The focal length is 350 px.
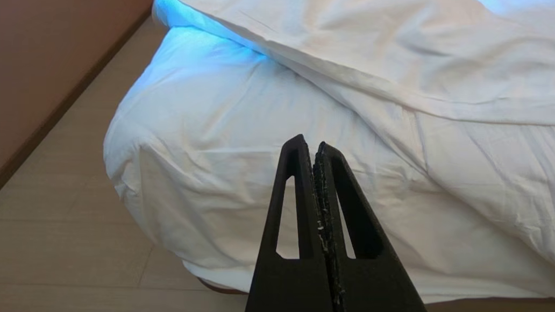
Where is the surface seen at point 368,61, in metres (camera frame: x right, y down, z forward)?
(0.107, -0.111, 0.408)

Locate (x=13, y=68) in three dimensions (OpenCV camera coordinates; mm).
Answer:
(-870, -289, 1174)

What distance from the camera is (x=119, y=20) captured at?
6.029 ft

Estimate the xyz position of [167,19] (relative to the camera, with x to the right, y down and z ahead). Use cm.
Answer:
(-22.5, -28.0, 72.8)

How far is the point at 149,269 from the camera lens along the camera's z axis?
0.88 meters

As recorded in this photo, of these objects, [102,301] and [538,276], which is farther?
[102,301]

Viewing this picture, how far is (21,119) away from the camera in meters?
1.21

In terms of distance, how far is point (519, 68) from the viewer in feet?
1.29

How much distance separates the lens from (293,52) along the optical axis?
40.6 cm

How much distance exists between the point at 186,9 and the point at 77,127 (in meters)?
0.95

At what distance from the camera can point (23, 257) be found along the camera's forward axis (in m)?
0.92

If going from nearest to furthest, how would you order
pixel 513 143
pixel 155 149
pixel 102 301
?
pixel 513 143 → pixel 155 149 → pixel 102 301

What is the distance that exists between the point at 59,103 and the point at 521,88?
4.980 ft

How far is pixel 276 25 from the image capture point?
406 millimetres

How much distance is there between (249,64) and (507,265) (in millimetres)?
444

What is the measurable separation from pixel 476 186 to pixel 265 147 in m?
0.25

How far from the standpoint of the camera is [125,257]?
2.992 ft

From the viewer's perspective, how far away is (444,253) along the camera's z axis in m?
0.45

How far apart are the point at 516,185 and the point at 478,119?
83mm

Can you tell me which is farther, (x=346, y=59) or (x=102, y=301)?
(x=102, y=301)

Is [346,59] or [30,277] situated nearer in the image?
[346,59]

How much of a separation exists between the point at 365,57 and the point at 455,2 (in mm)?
154

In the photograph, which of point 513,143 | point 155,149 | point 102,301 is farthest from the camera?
point 102,301
